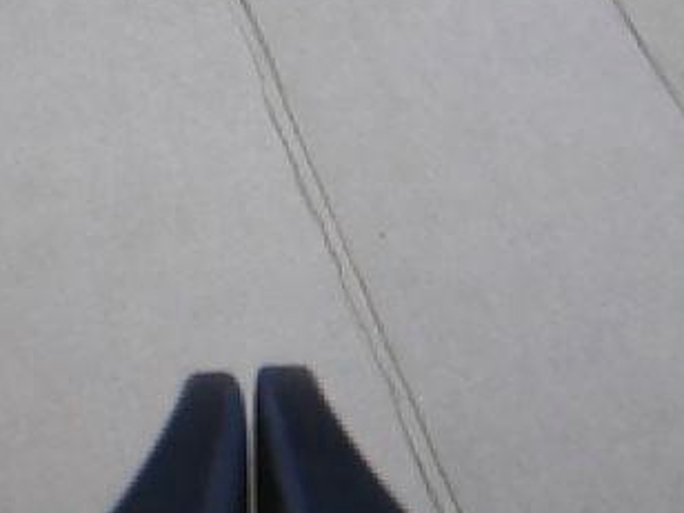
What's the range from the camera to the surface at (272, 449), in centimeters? 9.9 centimeters
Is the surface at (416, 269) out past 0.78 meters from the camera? No
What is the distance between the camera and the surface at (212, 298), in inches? 13.1 inches
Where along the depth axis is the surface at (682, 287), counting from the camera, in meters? 0.360 meters
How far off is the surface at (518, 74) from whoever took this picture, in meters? 0.387 meters
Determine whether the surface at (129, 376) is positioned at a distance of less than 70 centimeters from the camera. Yes
